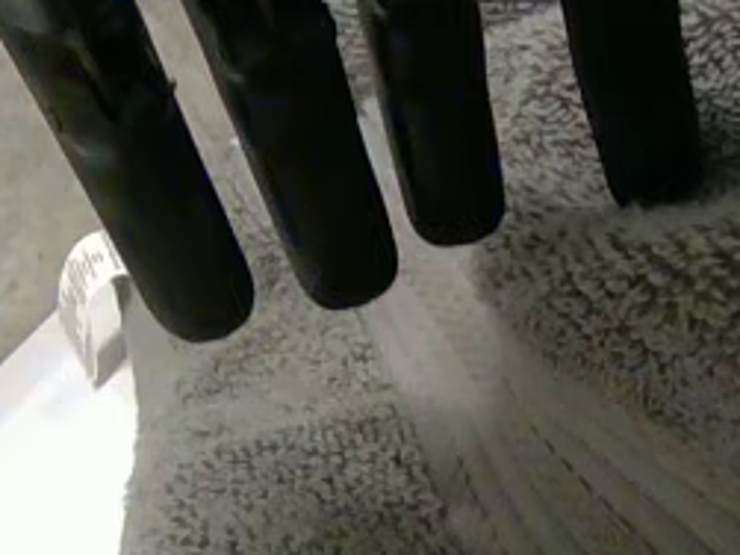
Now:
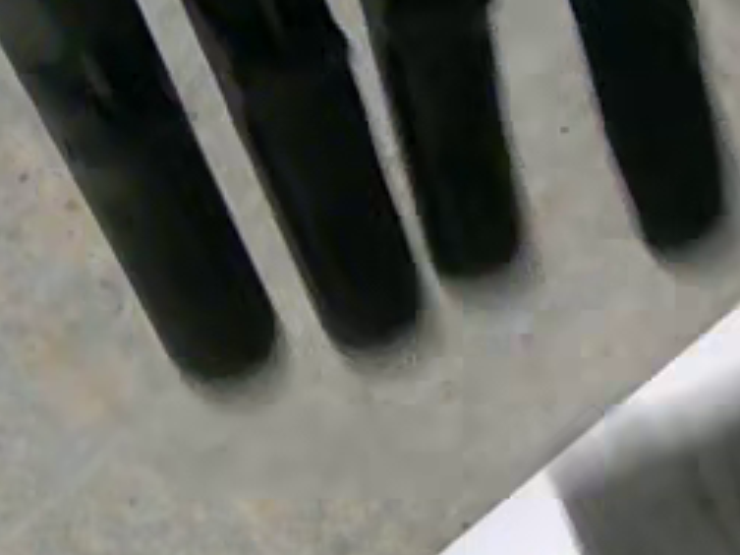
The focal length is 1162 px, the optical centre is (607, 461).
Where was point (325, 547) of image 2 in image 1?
out of view
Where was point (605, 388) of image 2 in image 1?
[20, 318]
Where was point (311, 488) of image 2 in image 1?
out of view
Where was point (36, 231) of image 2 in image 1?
out of view
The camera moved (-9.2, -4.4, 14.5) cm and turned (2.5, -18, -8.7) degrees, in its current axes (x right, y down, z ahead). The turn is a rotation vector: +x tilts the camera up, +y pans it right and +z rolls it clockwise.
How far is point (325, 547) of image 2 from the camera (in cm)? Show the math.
In image 1: out of view, so can't triangulate
Depth ≈ 49.4 cm
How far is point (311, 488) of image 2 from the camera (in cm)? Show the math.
In image 1: out of view, so can't triangulate
Depth ≈ 48.9 cm
